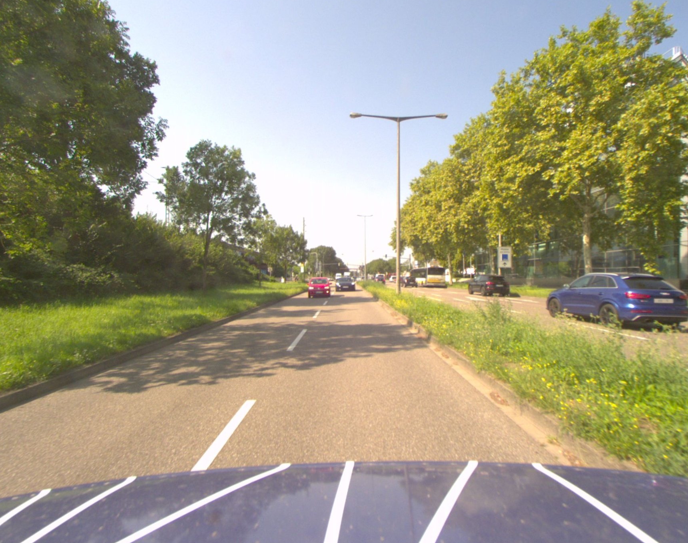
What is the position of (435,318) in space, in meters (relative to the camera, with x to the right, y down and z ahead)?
(2.63, 1.36, 10.41)

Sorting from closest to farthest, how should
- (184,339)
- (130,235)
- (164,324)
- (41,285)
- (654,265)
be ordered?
(184,339)
(164,324)
(41,285)
(654,265)
(130,235)

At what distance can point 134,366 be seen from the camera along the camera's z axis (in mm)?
7219

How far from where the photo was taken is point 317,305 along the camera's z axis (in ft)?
67.0

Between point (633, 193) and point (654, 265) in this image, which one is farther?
point (654, 265)

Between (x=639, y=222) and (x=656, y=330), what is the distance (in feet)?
44.2

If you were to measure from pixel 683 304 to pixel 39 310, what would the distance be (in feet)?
61.2

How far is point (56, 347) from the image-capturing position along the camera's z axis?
7372mm

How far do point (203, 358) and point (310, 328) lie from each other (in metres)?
4.32

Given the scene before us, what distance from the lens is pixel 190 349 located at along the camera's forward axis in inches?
339

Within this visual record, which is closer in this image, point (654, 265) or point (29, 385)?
point (29, 385)

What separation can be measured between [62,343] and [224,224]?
53.8 ft

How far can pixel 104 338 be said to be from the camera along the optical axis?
8.18 meters

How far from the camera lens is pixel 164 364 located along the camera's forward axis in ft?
23.8

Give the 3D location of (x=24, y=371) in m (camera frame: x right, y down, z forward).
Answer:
(-4.73, 1.49, 5.44)

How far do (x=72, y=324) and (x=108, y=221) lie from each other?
1510 centimetres

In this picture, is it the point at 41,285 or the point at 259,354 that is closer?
the point at 259,354

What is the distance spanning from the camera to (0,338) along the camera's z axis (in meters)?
8.34

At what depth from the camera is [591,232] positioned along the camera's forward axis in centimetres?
2196

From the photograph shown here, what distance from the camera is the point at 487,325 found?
6894mm

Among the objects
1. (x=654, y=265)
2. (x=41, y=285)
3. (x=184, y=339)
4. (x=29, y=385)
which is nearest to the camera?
(x=29, y=385)

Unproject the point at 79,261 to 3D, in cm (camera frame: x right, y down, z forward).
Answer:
(-1274, -45, 1777)

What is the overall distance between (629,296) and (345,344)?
7589 millimetres
